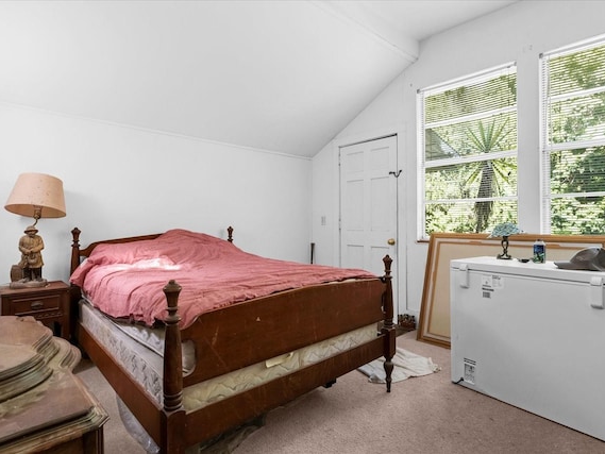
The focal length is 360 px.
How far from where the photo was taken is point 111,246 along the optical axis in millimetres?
3091

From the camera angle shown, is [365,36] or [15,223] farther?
[365,36]

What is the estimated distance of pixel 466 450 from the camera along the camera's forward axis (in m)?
1.79

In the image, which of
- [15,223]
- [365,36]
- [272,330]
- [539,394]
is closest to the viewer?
[272,330]

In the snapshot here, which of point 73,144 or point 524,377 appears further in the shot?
point 73,144

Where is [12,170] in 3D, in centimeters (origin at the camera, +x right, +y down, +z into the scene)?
(-232, -45, 289)

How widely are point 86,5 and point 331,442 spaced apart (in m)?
3.14

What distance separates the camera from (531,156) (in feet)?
10.2

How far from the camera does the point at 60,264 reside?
313 centimetres

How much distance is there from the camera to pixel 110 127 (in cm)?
337

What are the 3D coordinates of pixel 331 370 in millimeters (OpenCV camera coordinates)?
(163, 815, 2044)

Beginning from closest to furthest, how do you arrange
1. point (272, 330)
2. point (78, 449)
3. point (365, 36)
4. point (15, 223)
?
point (78, 449) < point (272, 330) < point (15, 223) < point (365, 36)

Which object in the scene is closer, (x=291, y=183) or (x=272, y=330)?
(x=272, y=330)

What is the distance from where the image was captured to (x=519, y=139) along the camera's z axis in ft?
10.5

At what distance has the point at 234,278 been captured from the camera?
2.22 meters

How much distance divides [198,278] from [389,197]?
8.25ft

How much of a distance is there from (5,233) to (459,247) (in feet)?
12.7

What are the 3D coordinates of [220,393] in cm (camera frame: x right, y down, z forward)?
(-36, 72, 157)

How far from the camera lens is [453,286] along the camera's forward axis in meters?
2.55

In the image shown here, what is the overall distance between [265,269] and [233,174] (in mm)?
1924

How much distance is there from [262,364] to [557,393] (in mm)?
1686

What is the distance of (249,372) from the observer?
66.1 inches

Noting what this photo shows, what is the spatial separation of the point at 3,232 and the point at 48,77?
4.16 feet
